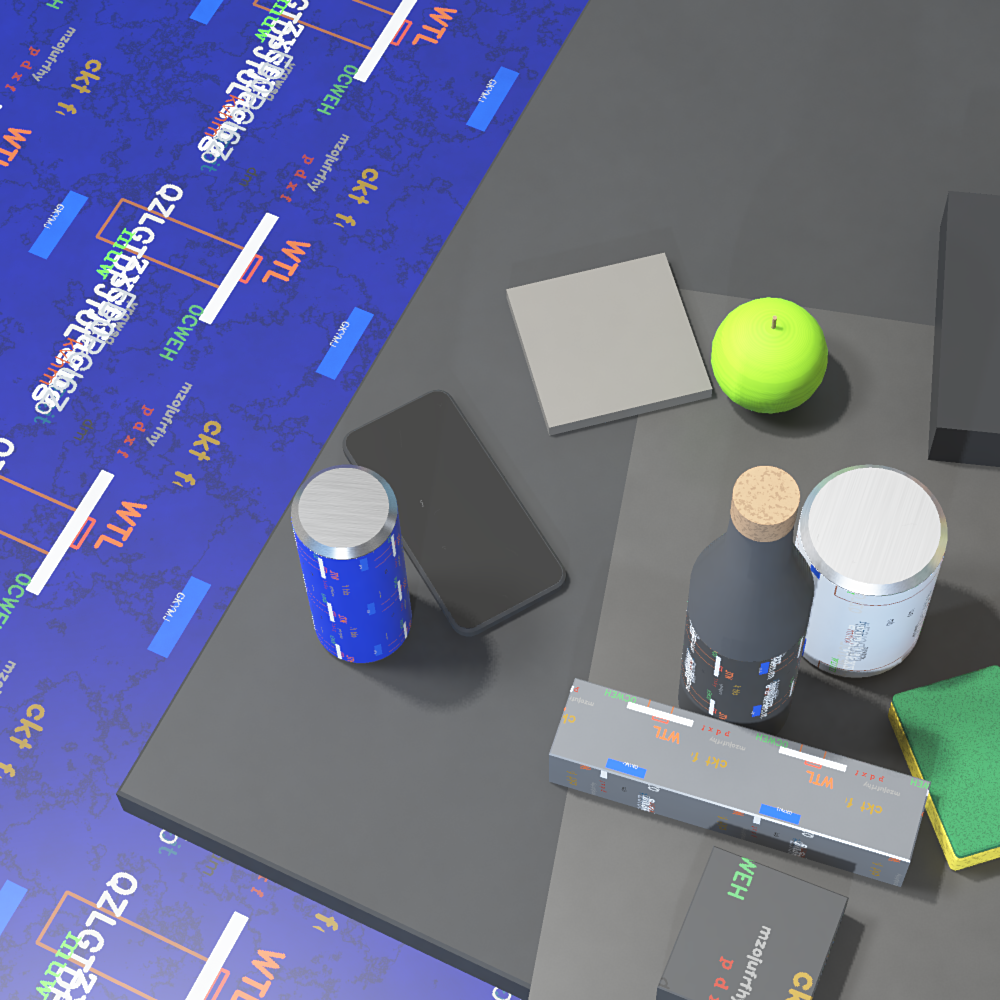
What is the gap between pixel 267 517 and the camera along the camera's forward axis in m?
2.321

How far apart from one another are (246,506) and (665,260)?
99.1cm

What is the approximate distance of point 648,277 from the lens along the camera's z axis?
1402 mm

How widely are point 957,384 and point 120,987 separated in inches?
42.80

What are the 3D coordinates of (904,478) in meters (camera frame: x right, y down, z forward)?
(0.205, -0.011, 1.222)

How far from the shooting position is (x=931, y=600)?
1311 mm

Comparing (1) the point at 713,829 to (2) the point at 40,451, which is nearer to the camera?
(1) the point at 713,829

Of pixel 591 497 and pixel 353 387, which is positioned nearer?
pixel 591 497

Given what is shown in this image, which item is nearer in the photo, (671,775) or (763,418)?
(671,775)

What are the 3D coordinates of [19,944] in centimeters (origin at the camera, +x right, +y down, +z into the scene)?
(-42.3, 39.2, 212.8)

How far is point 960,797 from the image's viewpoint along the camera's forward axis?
1232mm

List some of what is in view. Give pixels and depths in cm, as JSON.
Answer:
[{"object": "phone", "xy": [457, 513], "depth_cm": 133.4}]

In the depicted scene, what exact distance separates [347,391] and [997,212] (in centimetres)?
109.2

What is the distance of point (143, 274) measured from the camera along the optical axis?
2.454 meters

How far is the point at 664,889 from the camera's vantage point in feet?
4.064

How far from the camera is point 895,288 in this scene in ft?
4.613

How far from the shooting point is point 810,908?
1.205 metres

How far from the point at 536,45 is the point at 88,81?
18.85 inches
